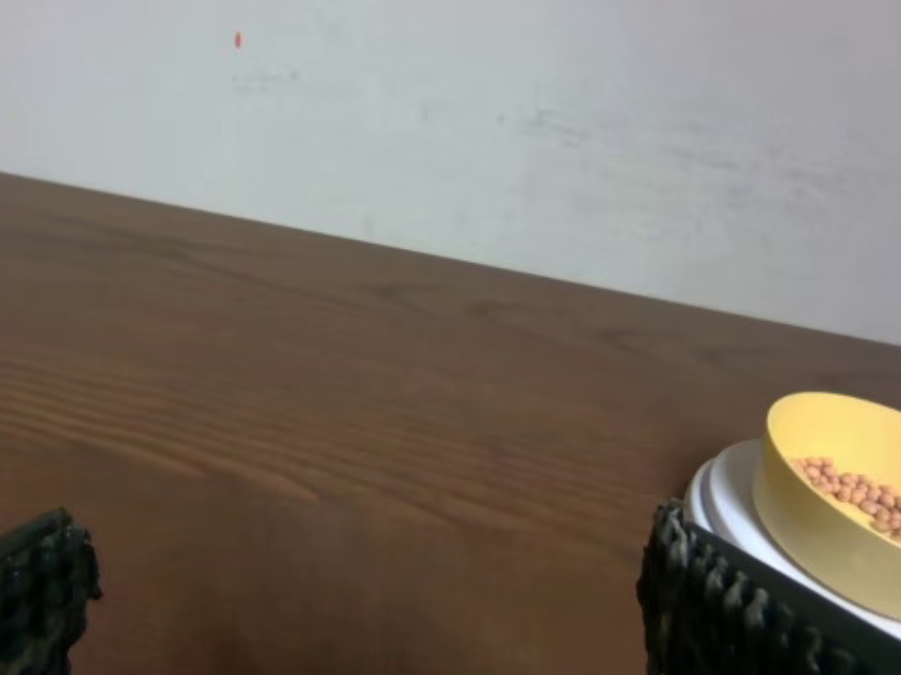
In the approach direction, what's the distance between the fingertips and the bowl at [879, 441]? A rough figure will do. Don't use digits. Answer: Nineteen centimetres
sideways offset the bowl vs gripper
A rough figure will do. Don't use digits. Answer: Right by twenty-seven centimetres
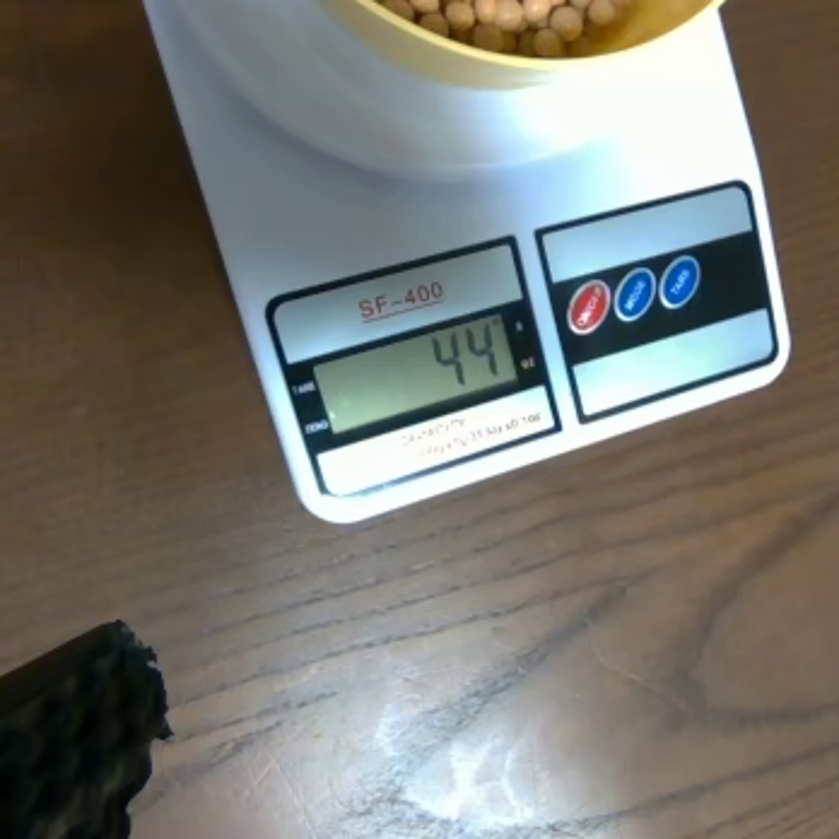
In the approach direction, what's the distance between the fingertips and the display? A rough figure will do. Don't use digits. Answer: Twelve centimetres
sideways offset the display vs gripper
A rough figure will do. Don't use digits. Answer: Left by two centimetres
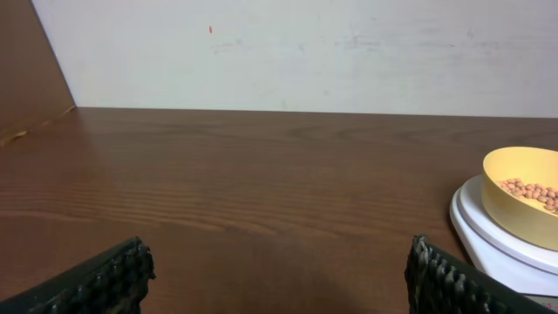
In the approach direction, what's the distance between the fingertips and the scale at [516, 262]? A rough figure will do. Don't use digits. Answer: Twelve centimetres
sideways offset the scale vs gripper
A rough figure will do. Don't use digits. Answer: Right by twenty-one centimetres
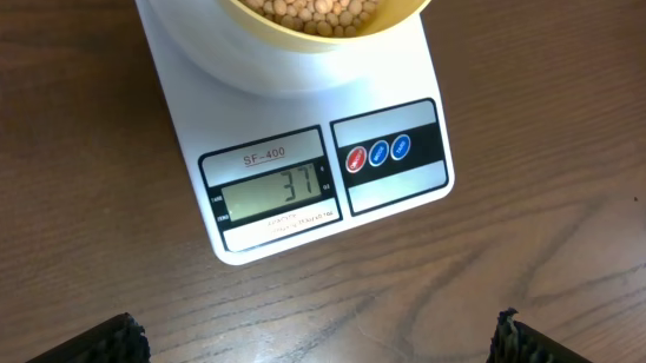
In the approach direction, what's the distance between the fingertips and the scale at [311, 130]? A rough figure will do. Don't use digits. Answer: Fourteen centimetres
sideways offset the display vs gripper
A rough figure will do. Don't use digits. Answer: Left by two centimetres
